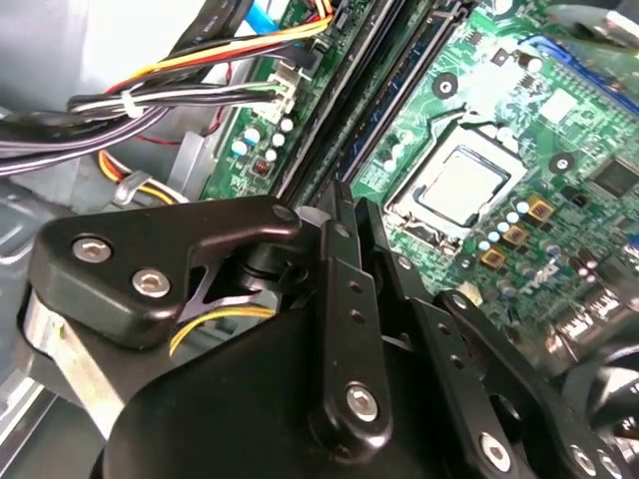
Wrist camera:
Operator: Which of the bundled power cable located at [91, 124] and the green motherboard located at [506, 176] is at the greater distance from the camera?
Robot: the green motherboard
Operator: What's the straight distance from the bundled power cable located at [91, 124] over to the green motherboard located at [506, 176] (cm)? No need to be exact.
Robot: about 19 centimetres
